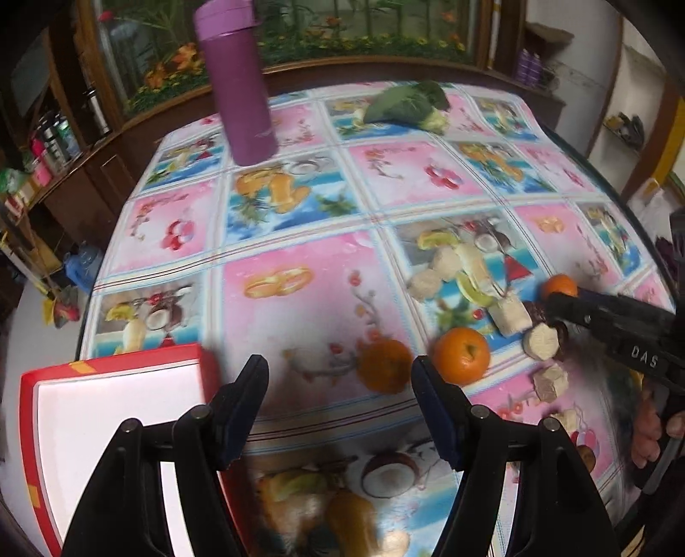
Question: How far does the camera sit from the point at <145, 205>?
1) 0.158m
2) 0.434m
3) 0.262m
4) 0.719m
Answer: 3) 0.262m

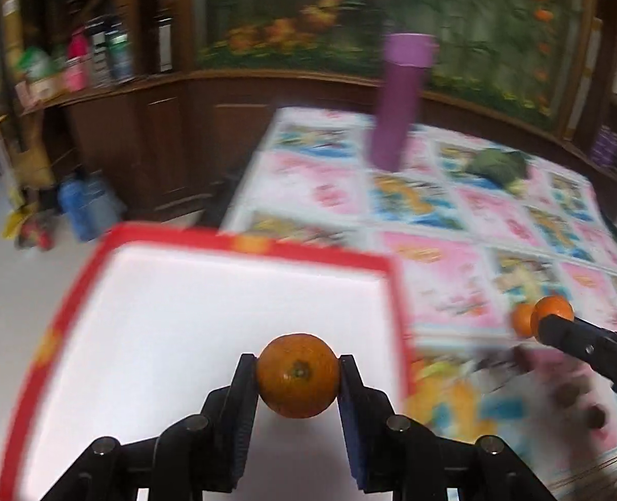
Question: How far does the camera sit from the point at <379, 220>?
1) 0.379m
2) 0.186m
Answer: 1) 0.379m

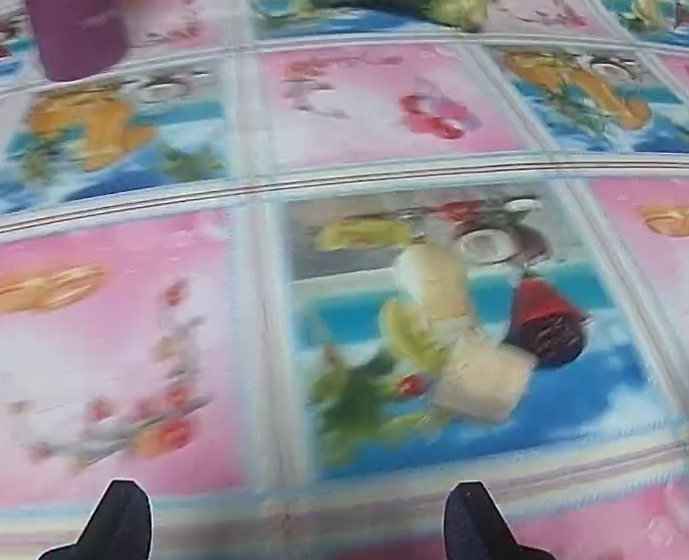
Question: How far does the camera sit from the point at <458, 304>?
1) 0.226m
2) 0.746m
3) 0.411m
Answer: 1) 0.226m

